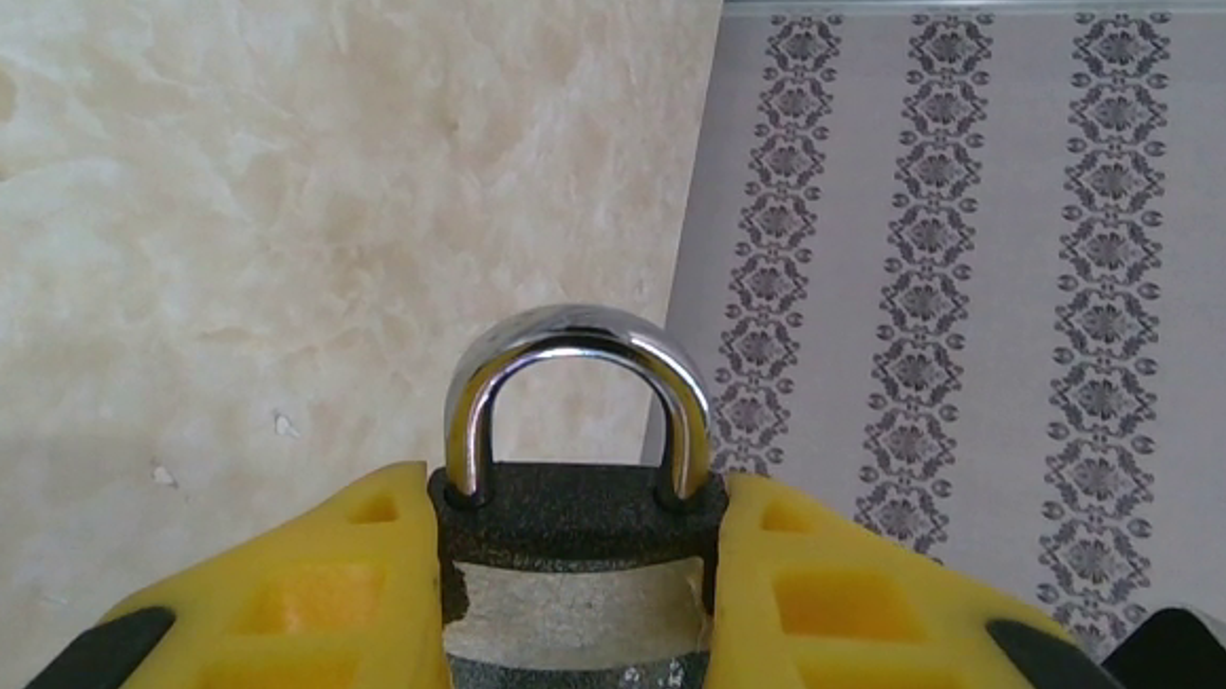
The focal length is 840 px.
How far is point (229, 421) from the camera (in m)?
0.281
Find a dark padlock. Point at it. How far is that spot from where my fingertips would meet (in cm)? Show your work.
Where the fingertips would meet: at (578, 525), depth ≈ 9.4 cm
Dark padlock: at (578, 569), depth ≈ 8.3 cm
Ahead = object depth − fingertip depth = 8.3 − 9.4 = -1.1 cm
Right of the fingertips ≈ 0.0 cm
Down from the fingertips ≈ 0.1 cm
Straight-line distance = √(ahead² + right² + down²) = √((-1.1)² + 0.0² + 0.1²) = 1.1 cm
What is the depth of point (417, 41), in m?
0.358
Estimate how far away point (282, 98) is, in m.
0.289
